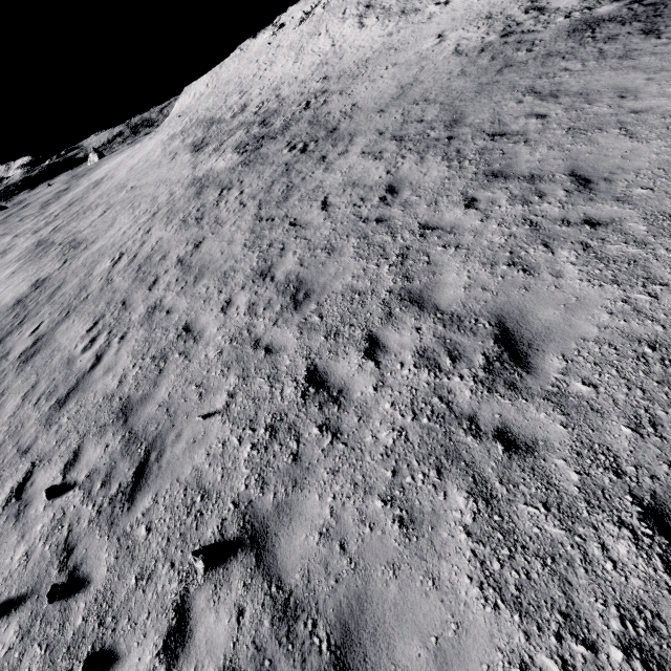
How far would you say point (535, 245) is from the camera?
554 cm

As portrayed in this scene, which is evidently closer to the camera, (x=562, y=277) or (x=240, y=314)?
(x=562, y=277)

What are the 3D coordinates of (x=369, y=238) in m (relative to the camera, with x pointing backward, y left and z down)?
(-7.54, -0.77, -2.18)

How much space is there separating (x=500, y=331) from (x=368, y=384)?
1973mm

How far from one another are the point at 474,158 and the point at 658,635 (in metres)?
8.87

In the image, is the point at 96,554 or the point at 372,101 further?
the point at 372,101

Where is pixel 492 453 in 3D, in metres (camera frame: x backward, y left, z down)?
(-3.64, -1.70, 1.28)

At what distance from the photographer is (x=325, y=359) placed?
551 cm

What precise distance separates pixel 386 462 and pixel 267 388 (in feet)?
7.85

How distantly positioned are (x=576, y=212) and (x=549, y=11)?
16495mm

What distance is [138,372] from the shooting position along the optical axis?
7285 millimetres

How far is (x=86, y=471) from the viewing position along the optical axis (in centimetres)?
578

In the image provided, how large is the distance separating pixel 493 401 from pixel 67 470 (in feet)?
23.4

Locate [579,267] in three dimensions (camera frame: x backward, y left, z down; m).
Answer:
(-4.91, -3.57, -0.99)

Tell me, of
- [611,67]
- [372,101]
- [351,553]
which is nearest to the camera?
[351,553]

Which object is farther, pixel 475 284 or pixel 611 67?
pixel 611 67

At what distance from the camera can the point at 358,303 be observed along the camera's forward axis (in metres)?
6.16

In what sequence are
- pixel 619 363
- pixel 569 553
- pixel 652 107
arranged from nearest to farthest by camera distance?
pixel 569 553
pixel 619 363
pixel 652 107

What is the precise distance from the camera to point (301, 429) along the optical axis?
4.74 metres

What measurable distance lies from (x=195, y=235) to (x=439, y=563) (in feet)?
39.7

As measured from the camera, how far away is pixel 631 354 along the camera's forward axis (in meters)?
3.82

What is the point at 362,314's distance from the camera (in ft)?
19.4

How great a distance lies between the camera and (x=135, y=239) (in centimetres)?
1476
